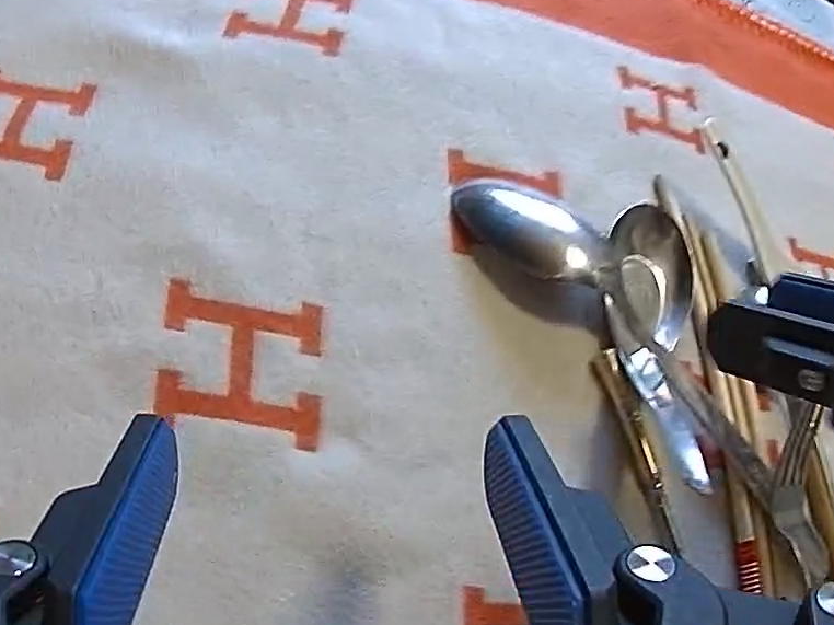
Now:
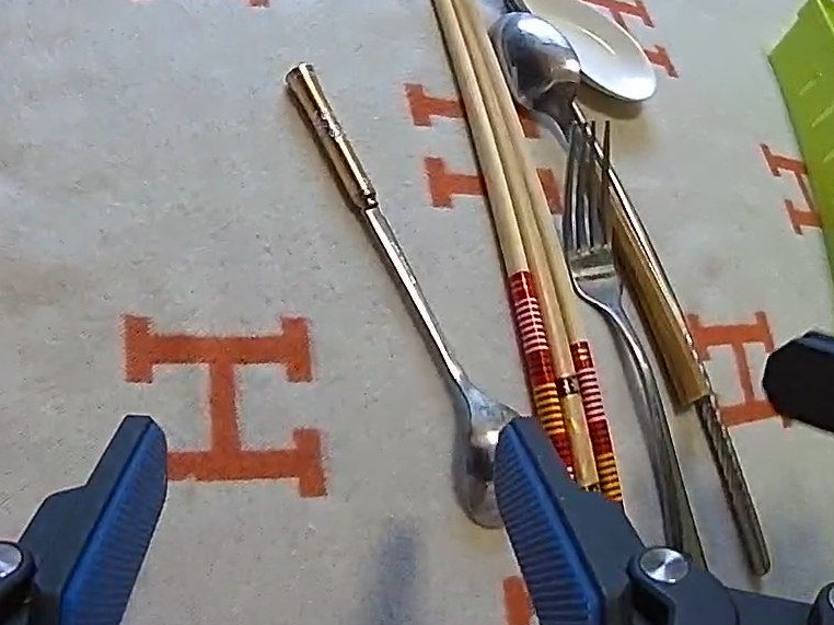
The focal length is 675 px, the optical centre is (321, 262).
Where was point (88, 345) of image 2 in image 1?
[431, 612]
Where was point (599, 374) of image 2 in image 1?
hidden
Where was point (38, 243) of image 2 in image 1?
[387, 515]
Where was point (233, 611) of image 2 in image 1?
out of view
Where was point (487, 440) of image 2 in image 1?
out of view
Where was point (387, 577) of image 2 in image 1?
out of view
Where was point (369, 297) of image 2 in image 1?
hidden
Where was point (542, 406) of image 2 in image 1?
out of view
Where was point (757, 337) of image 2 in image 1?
out of view
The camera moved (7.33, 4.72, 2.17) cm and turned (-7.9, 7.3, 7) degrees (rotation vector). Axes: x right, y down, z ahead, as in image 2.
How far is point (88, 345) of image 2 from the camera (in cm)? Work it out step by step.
Same point in image 1: (431, 612)
Lens distortion: too large to triangulate
Estimated depth ≈ 15.3 cm
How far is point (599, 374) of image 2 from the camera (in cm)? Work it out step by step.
Same point in image 1: hidden, so can't triangulate
Estimated depth ≈ 18.3 cm
